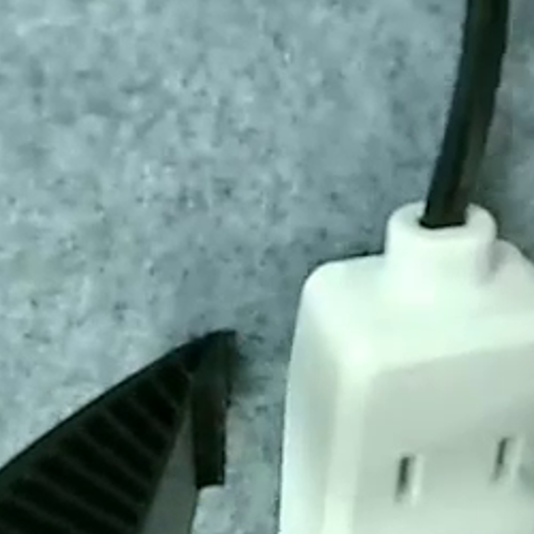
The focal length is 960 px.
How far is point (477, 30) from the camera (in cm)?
9.3
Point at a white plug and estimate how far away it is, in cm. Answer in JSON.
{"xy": [436, 342], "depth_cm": 9.8}
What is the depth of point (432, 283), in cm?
10.1
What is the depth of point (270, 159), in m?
0.104
